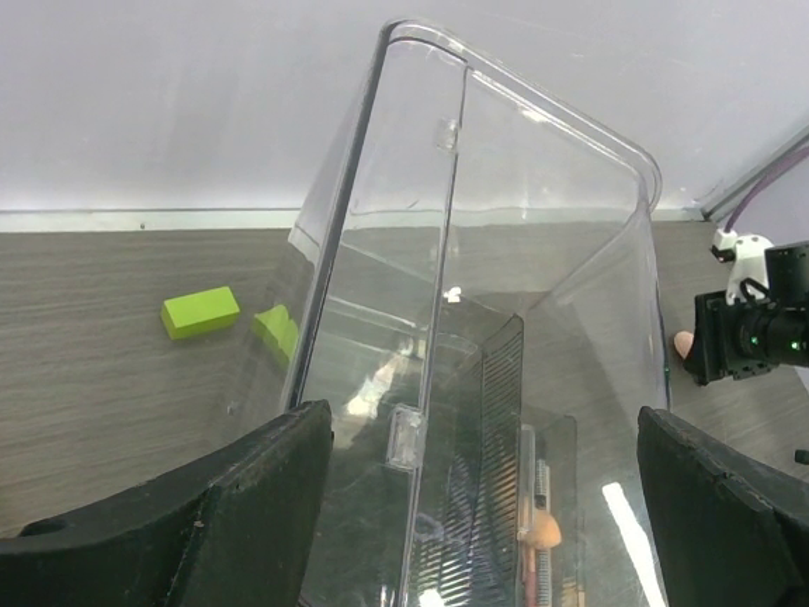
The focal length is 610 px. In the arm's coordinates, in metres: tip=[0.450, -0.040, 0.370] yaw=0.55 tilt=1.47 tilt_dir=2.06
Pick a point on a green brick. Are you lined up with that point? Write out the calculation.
Green brick: at (200, 312)
Going straight down, the gripper lands at: (415, 467)
Offset right in the picture ≈ -0.076 m
Offset up in the picture ≈ 0.206 m
Picture right, in the arm's axes = (cos(yaw), sin(yaw)) = (cos(0.55), sin(0.55)) = (0.853, 0.523)
Picture up, in the arm's axes = (-sin(yaw), cos(yaw)) = (-0.523, 0.853)
Move = offset right · picture right + offset up · picture up = -0.076 · (0.853, 0.523) + 0.206 · (-0.523, 0.853) = (-0.173, 0.136) m
New position = tip + move = (0.450, -0.040) + (-0.173, 0.136) = (0.277, 0.096) m
Distance to move = √((-0.173)² + 0.136²) = 0.220 m
Lined up (within 0.02 m)? 0.220 ≥ 0.02, so no
